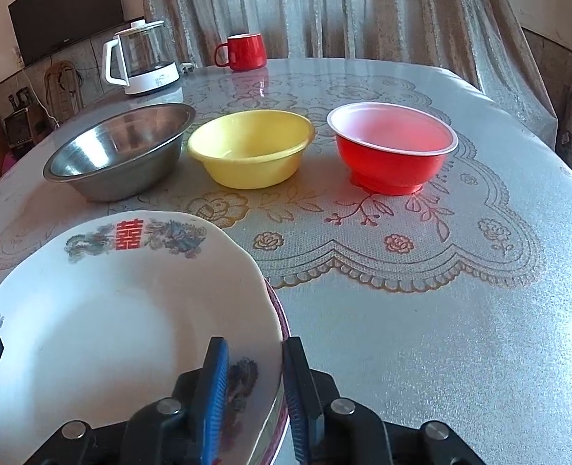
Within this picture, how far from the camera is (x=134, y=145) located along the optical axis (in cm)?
33.0

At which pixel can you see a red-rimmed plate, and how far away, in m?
(273, 315), 0.132 m

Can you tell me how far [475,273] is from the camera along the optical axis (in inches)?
7.63

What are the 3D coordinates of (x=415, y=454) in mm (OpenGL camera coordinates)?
(36, -56, -62)

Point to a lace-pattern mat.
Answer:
[389, 233]

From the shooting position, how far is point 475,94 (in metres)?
0.536

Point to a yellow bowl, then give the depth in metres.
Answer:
[254, 146], 0.321 metres

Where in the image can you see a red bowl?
(392, 146)

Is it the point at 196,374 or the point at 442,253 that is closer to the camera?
the point at 196,374

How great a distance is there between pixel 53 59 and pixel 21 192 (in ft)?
7.258

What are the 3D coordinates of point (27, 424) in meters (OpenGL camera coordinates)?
(-0.144, -0.106, -0.106)

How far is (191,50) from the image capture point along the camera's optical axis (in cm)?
163.6

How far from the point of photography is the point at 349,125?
0.283 meters

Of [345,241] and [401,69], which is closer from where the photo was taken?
[345,241]

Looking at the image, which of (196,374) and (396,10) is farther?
(396,10)

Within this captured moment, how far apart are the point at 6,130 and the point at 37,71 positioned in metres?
0.630

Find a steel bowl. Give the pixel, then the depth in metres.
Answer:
[121,151], 0.330 metres

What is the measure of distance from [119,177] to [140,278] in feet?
0.396

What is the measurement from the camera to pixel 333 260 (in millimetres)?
210

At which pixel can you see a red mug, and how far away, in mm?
(243, 51), 634 mm

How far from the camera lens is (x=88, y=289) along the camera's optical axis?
175 mm

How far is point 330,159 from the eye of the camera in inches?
12.39

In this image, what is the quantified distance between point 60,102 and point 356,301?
2.569 metres
